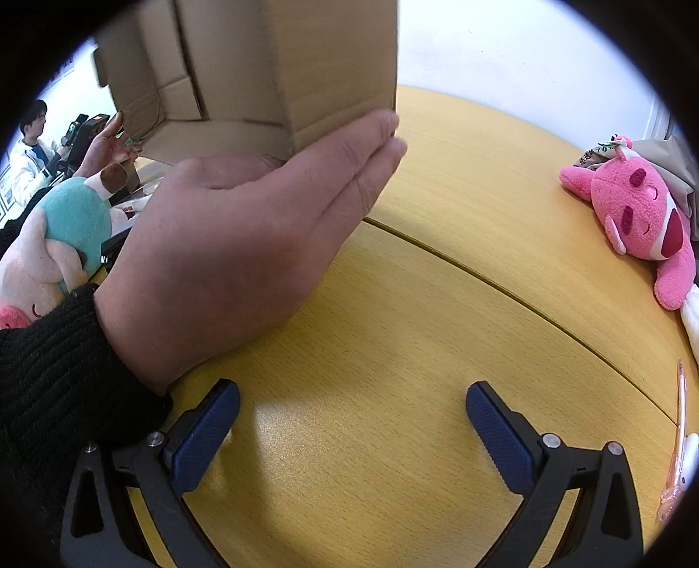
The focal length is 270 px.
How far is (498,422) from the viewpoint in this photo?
0.079 meters

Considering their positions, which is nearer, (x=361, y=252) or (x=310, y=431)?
(x=310, y=431)

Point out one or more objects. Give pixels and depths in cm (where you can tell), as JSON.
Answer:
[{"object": "pink pen", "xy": [681, 422]}, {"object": "seated person", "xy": [31, 148]}, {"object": "pink plush toy", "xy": [642, 214]}, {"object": "brown cardboard box", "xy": [305, 74]}, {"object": "yellow wooden table", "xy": [393, 349], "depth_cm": 13.9}]

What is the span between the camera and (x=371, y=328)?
14.6 centimetres

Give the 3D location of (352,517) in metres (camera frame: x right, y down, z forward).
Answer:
(0.001, 0.093, 0.090)

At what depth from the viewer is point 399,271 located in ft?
0.556

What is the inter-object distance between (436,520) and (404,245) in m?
0.168

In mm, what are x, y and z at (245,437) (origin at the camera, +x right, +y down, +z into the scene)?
(-50, 64, 110)

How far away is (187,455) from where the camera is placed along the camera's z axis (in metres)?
0.063

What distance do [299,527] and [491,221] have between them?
24.8 centimetres

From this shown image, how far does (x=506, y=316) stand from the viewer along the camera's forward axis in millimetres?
149

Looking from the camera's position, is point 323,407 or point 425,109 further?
point 425,109

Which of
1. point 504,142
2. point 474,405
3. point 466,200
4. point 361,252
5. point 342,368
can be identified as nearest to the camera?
point 474,405

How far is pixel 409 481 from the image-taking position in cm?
9.9

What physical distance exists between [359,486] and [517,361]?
10.8 centimetres

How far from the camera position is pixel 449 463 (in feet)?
0.336

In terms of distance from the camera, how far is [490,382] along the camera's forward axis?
0.125 metres

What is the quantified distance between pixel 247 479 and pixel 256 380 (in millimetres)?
51
